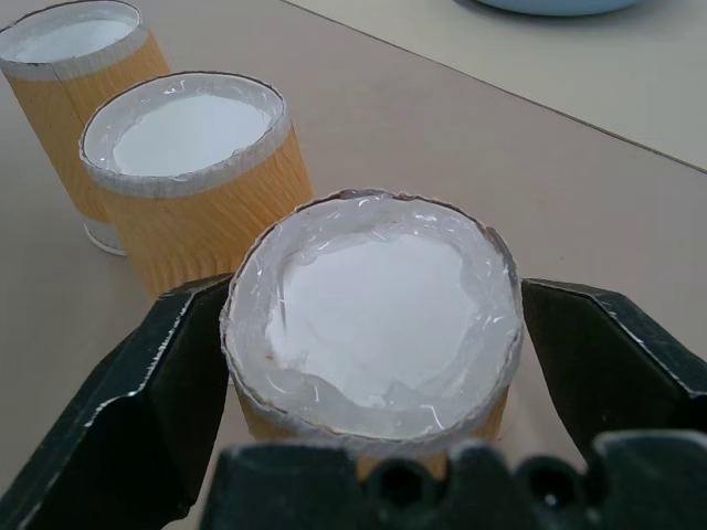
> For the spot at (201, 187) and the spot at (368, 388), which is farther from the camera?
the spot at (201, 187)
> Along the viewing direction, how far away is the spot at (198, 139)?
0.116 meters
> which of the spot at (509, 145) and the spot at (287, 250) does the camera see from farther away
the spot at (509, 145)
> Estimate the distance between the camera and the spot at (319, 340).
0.072 meters
